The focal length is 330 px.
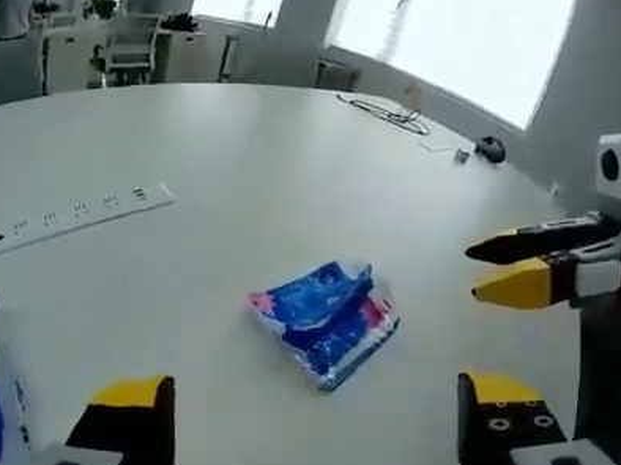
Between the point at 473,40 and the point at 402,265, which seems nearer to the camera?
the point at 402,265

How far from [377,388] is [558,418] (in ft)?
0.806

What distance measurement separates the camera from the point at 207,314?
280mm

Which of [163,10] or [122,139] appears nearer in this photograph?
[122,139]

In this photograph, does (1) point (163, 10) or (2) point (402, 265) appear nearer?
(2) point (402, 265)

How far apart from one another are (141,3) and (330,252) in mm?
6181

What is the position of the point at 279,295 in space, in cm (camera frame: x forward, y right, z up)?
(32.0, -3.0, -6.1)

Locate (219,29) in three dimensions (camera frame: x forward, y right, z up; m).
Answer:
(3.202, -1.050, 2.331)

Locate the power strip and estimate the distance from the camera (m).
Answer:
(76, 215), 0.322 m

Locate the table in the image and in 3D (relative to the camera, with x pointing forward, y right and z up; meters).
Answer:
(197, 174), at (0.473, -0.169, 0.087)

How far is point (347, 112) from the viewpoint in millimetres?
1122

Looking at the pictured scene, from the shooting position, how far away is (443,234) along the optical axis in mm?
549

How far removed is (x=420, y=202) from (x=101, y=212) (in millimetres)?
550

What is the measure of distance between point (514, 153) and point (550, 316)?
175.8 cm

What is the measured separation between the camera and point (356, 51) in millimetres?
2369

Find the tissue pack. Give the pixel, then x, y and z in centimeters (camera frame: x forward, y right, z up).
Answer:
(327, 317), at (28.3, 1.4, -7.4)

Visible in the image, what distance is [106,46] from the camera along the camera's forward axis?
222.0 cm

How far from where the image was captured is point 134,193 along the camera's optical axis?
390mm

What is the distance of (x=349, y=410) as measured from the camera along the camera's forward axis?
0.786 feet

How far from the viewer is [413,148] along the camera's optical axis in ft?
3.192
